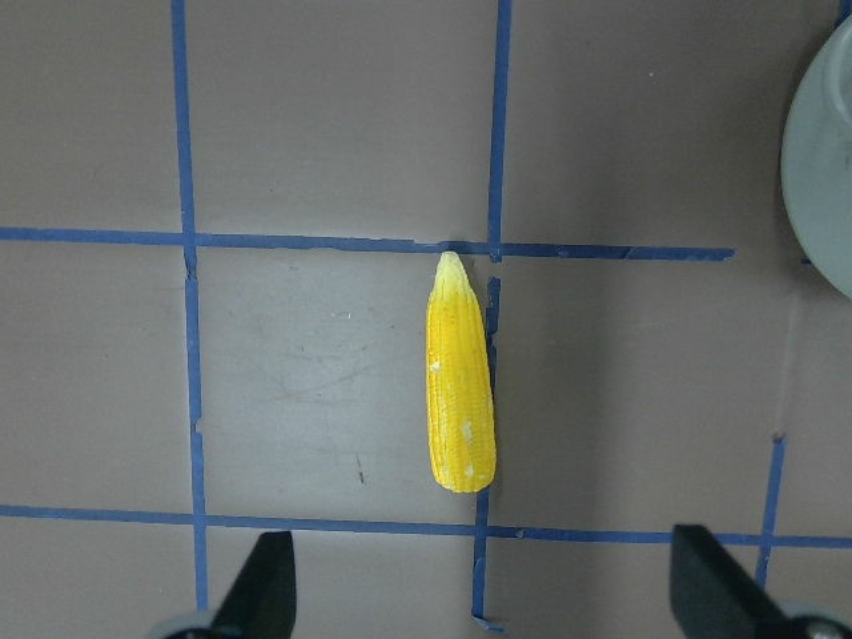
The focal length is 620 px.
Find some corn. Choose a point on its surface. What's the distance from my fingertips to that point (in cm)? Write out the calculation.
Where the fingertips would meet: at (477, 542), depth ≈ 16.0 cm
Corn: at (459, 409), depth ≈ 45.1 cm
Forward = object depth - fingertip depth = 45.1 - 16.0 = 29.1 cm
Right of the fingertips ≈ 0.9 cm
Down from the fingertips ≈ 0.8 cm
Straight-line distance = sqrt(forward^2 + right^2 + down^2) = sqrt(29.1^2 + 0.9^2 + 0.8^2) = 29.1 cm
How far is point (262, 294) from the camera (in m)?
0.490
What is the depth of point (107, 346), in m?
0.501
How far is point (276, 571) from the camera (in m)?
0.130
